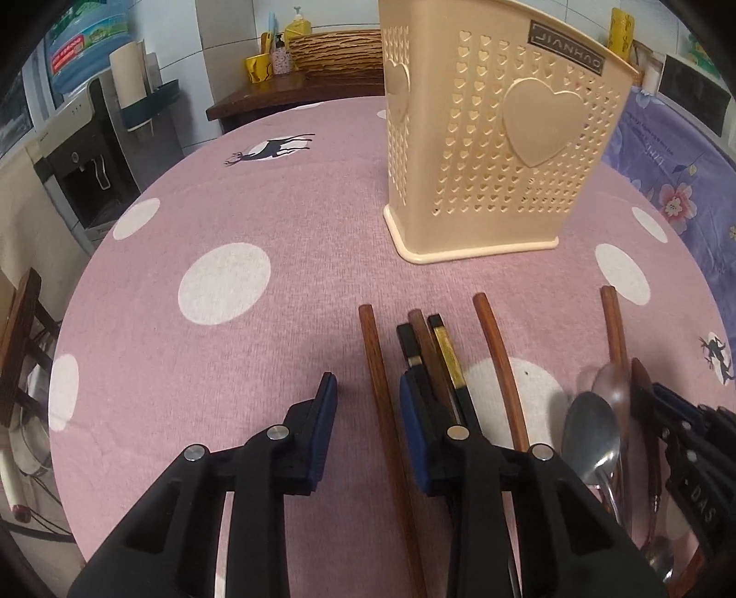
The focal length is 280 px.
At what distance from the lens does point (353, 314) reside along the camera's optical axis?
152 millimetres

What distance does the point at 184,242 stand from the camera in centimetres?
19.3

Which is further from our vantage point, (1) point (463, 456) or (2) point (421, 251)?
(2) point (421, 251)

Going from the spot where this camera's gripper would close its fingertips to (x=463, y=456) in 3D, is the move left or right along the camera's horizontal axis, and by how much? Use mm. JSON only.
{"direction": "right", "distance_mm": 26}

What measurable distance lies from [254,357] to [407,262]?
0.106 m

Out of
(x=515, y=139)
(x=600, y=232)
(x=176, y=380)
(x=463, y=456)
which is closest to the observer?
(x=463, y=456)

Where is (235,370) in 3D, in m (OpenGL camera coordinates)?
(-0.070, -0.033, -0.134)

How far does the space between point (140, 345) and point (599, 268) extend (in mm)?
346

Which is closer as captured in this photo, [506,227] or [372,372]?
[372,372]

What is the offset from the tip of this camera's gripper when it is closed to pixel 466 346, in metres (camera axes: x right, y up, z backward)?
(0.051, 0.015, -0.010)

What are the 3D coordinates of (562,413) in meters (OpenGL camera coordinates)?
(0.102, -0.055, -0.116)

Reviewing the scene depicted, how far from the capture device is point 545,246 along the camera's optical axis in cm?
17.8

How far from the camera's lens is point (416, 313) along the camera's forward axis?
0.474 feet

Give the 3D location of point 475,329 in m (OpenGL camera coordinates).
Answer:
(0.058, -0.011, -0.146)

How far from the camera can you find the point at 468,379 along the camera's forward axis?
0.428 ft

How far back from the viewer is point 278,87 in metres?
0.544

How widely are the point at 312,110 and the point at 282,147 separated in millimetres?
152

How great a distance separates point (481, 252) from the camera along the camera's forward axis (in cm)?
17.2

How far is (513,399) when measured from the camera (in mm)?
119

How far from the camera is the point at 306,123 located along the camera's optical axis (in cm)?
32.5

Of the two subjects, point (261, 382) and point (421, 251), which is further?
point (421, 251)

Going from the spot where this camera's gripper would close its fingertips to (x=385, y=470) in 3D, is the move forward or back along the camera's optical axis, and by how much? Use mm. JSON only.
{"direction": "back", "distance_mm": 23}

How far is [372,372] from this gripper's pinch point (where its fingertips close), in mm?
5

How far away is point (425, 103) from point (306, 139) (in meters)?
0.253

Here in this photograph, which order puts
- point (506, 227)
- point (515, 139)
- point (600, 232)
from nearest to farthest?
point (515, 139) < point (506, 227) < point (600, 232)

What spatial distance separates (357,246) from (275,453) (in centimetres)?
14.1

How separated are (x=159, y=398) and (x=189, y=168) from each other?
302 mm
